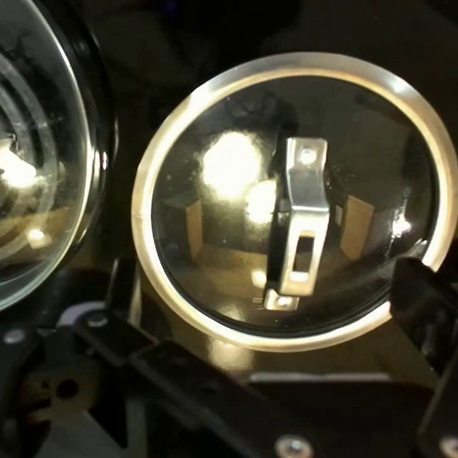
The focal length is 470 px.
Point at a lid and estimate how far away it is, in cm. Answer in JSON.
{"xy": [298, 185], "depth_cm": 22.7}
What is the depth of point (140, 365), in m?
0.091
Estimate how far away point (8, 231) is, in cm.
26.7
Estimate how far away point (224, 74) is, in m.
0.230
